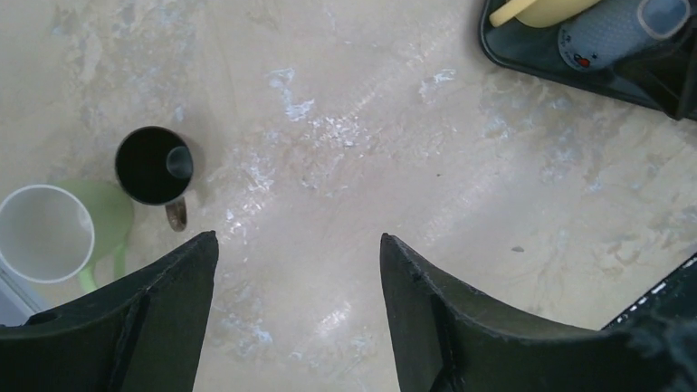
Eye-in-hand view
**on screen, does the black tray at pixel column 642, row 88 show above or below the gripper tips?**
Above.

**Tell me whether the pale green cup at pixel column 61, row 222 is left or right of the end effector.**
Left.

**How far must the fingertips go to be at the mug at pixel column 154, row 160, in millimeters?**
259 mm.

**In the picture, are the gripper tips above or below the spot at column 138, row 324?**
Above.

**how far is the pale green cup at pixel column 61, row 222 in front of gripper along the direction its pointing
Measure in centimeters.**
14 cm.

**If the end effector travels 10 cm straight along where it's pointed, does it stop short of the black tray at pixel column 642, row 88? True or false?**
True.

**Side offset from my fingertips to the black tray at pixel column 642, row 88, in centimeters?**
Right 34 cm.

